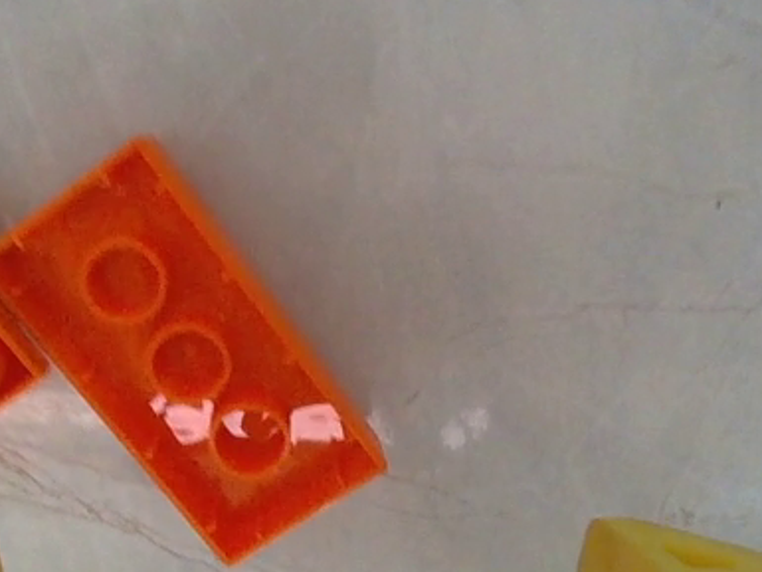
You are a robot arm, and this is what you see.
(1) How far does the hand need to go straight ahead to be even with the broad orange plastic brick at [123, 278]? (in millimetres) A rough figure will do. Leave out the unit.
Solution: 33
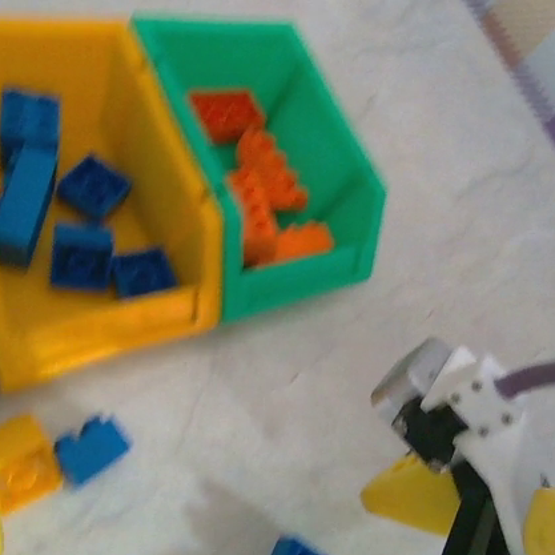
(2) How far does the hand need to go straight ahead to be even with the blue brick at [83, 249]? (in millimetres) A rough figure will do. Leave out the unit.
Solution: 209
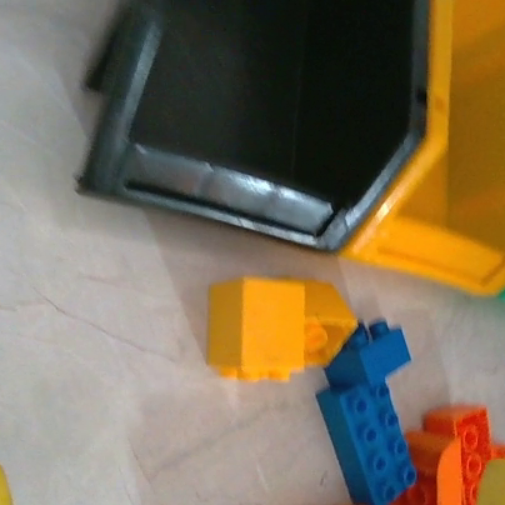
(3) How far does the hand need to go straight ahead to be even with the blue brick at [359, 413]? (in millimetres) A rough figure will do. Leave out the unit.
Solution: 123
